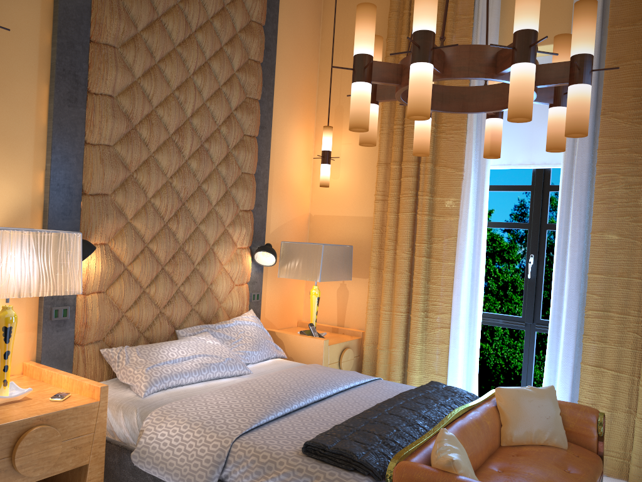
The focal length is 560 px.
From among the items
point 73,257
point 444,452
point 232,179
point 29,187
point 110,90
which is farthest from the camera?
point 232,179

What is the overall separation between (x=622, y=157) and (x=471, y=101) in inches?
61.5

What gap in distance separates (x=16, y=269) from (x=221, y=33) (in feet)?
7.84

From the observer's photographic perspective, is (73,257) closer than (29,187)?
Yes

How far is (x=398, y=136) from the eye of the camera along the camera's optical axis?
4524mm

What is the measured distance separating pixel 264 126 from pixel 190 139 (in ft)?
2.88

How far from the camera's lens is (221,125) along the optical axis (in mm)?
4100

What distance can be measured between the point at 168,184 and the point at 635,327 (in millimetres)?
3223

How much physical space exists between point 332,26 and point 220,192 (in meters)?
2.12

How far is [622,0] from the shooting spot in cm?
371

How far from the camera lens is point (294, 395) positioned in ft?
10.1

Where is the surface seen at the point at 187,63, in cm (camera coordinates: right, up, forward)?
(-91, 129, 378)

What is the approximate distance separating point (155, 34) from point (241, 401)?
7.65ft

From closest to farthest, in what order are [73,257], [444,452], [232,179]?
[444,452], [73,257], [232,179]

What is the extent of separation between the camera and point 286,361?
4.22 meters

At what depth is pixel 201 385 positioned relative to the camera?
11.2 ft

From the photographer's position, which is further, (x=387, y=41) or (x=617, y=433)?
(x=387, y=41)

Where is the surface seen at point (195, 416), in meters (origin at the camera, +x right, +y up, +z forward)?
(-0.62, -0.81, 2.75)

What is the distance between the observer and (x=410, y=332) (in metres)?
4.44

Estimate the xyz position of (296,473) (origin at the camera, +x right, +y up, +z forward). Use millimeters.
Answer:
(-103, -918, 2312)

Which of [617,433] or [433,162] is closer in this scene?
[617,433]

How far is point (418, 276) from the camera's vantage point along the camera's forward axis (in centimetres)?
441

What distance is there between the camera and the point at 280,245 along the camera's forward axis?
16.1 feet
